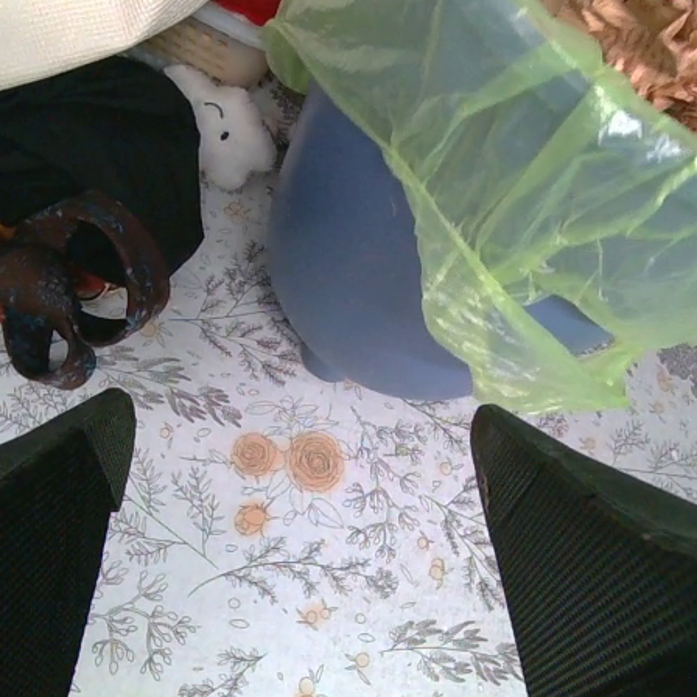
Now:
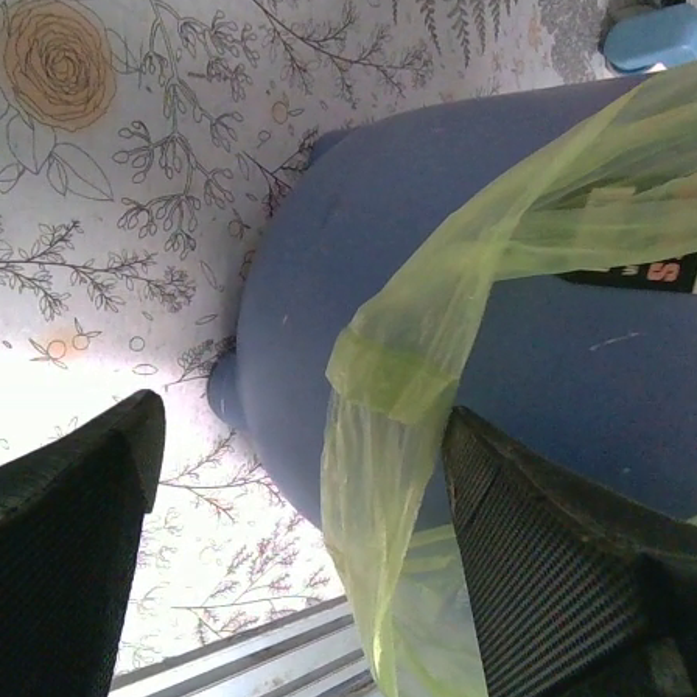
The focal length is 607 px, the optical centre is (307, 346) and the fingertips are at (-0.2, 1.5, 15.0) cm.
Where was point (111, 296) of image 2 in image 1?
[343, 585]
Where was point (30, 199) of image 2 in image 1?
[299, 528]
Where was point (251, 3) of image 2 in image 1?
[417, 412]
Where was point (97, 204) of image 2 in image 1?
[334, 530]
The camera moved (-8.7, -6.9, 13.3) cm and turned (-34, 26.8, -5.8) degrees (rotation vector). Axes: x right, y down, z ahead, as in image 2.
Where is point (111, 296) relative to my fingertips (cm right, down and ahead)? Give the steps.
In image 1: (343, 585)
Lens distortion: small
Corrected for the turn = (343, 585) rotated by (34, -26.8, 5.8) degrees = (34, 196)
Parallax in y = 196 - 296 = -100 px
Pixels from centre = 196 - 346 = -150 px
Depth = (focal length * move down - pixels from centre * move ahead) / parallax = (607 * (-6.9) - (-150) * 13.3) / (-100) = (-4188.3 - (-1995)) / (-100) = -2193.3 / (-100) = 21.9 cm
Right of the camera = (x - centre x) * depth / focal length = (111 - 307) * 21.9 / 607 = -7.1 cm
Down from the camera = (y - centre y) * depth / focal length = (296 - 346) * 21.9 / 607 = -1.8 cm
Offset = (right, down, depth) - fingertips = (-7.1, -1.8, 21.9) - (-0.2, 1.5, 15.0) = (-6.9, -3.3, 6.9) cm
Between the fingers? no
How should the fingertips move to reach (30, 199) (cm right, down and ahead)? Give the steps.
In image 1: (299, 528)
Lens distortion: small
Corrected for the turn = (299, 528) rotated by (34, -26.8, 5.8) degrees = (-21, 130)
Parallax in y = 130 - 199 = -69 px
Pixels from centre = 130 - 346 = -216 px
Depth = (focal length * move down - pixels from centre * move ahead) / parallax = (607 * (-6.9) - (-216) * 13.3) / (-69) = (-4188.3 - (-2872.8)) / (-69) = -1315.5 / (-69) = 19.1 cm
Right of the camera = (x - centre x) * depth / focal length = (30 - 307) * 19.1 / 607 = -8.7 cm
Down from the camera = (y - centre y) * depth / focal length = (199 - 346) * 19.1 / 607 = -4.6 cm
Offset = (right, down, depth) - fingertips = (-8.7, -4.6, 19.1) - (-0.2, 1.5, 15.0) = (-8.5, -6.1, 4.1) cm
Between the fingers? no
